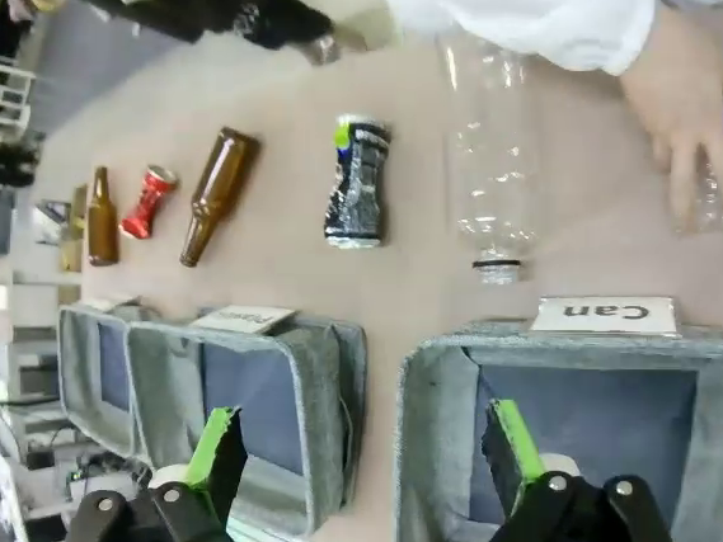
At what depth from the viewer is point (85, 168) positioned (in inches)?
109.85

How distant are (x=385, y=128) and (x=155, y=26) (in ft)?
3.163

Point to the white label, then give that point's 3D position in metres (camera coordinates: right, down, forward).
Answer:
[244, 319], at (-0.133, 0.054, 0.507)

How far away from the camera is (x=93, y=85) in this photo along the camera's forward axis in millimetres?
2854

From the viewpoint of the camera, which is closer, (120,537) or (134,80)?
(120,537)

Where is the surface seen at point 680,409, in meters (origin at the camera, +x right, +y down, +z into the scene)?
(0.264, 0.112, 0.302)

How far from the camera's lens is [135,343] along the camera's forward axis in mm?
536

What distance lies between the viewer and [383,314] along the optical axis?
46.7 cm

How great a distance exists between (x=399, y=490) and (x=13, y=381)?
83.05 inches

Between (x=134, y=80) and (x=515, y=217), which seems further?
(x=134, y=80)

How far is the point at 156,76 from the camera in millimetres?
2335

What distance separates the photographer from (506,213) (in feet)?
1.325

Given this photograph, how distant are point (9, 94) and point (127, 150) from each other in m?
4.755

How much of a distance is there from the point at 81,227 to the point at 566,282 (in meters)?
2.534

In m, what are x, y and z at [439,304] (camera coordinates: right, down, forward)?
(0.074, 0.031, 0.435)

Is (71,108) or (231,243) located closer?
(231,243)

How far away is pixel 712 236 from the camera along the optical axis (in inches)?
11.91

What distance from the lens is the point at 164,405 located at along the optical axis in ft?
1.892
